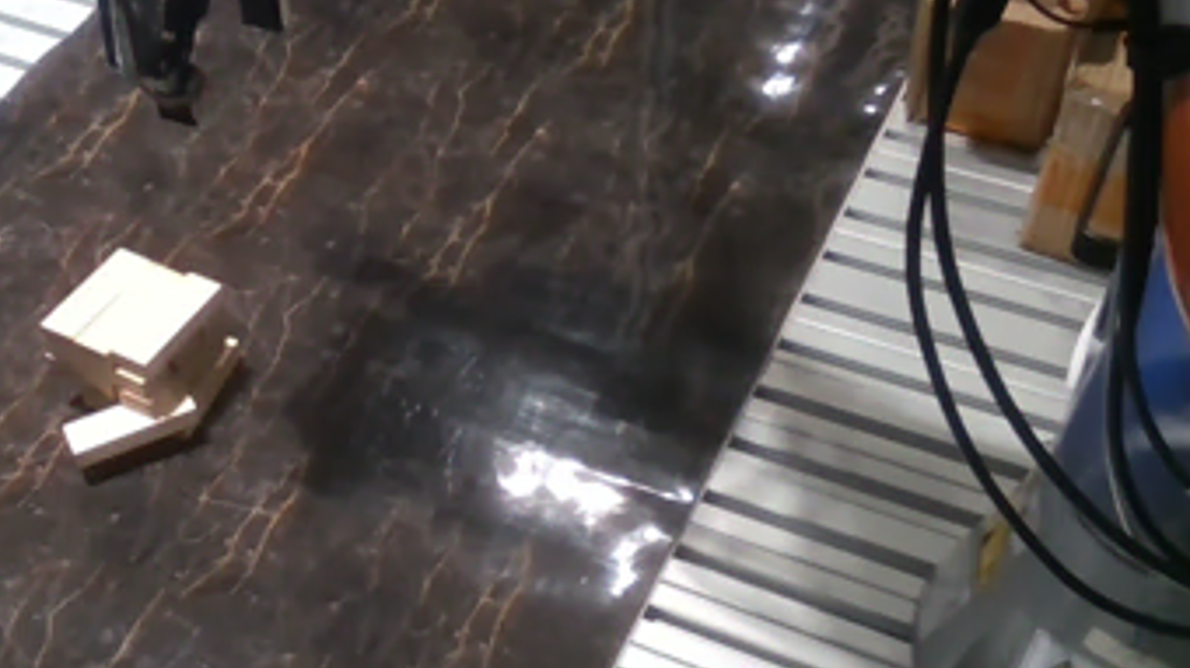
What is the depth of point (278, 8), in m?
0.85
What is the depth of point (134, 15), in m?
0.73
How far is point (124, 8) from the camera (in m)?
0.73
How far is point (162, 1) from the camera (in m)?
0.77
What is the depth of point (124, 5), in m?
0.74
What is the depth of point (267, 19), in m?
0.86
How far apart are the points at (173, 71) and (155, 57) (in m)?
0.03
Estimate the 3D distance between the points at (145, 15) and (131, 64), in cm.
3.0
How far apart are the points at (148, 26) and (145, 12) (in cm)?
0.8
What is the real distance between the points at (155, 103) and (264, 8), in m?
0.10
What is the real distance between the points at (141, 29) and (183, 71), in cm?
4.7
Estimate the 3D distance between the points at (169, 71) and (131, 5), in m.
0.05
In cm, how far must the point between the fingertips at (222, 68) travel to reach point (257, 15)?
4.3
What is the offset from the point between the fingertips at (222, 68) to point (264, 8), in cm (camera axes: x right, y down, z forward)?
2.0, -3.5, 1.7
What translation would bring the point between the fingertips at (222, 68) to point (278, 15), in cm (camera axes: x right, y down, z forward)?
2.8, -3.1, 1.6
